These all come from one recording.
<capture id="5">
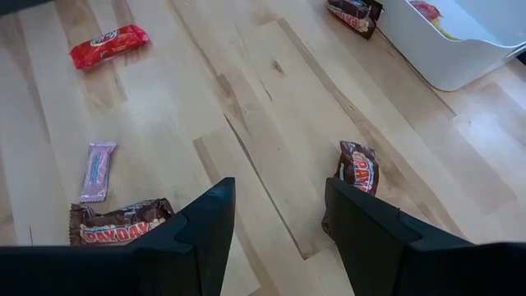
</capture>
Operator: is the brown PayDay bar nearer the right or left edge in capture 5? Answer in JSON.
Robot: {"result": "left"}
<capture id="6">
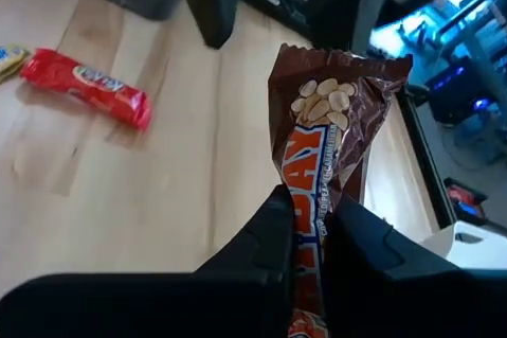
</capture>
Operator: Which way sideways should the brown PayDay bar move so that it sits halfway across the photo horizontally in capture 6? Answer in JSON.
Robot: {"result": "left"}
